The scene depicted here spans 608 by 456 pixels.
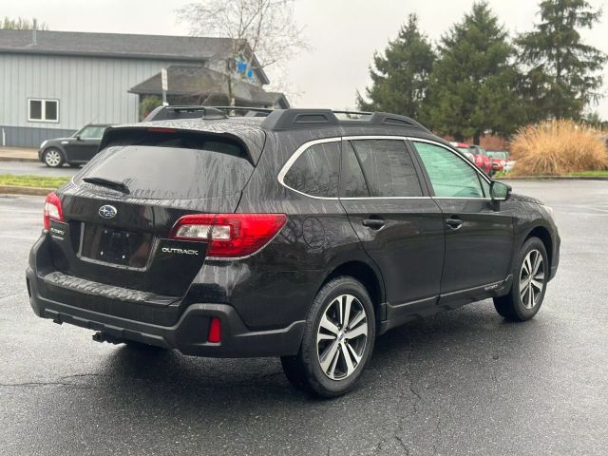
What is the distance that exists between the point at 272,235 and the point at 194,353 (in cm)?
75

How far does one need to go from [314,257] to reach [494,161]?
35.1 m

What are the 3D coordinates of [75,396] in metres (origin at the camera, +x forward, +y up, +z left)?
(4.62, -0.99, 1.34)

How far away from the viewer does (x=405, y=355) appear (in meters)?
5.69

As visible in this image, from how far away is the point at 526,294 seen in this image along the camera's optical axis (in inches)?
267

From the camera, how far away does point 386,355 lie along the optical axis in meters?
5.68

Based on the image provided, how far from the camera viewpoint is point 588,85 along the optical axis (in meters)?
61.4

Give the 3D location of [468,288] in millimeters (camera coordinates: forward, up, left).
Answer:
(5910, -451, -1232)

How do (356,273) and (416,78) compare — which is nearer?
(356,273)

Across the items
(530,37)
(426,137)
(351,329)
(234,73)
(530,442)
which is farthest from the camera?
(530,37)

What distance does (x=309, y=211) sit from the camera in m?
4.48

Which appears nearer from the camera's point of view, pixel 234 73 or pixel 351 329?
pixel 351 329

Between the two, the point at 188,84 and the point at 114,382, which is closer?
the point at 114,382

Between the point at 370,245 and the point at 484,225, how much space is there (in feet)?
5.09

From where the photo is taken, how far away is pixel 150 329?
13.8 ft

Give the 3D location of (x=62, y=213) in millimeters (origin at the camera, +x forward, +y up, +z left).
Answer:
(4723, 88, 1444)

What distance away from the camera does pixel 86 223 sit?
4574 millimetres

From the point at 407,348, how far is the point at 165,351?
1775 mm

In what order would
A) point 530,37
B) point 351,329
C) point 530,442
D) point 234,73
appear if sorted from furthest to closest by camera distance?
point 530,37 → point 234,73 → point 351,329 → point 530,442

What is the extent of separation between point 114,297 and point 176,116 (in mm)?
1541

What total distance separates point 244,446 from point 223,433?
209 millimetres

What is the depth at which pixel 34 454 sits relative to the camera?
3.79 metres

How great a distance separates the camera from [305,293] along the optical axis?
4402 mm
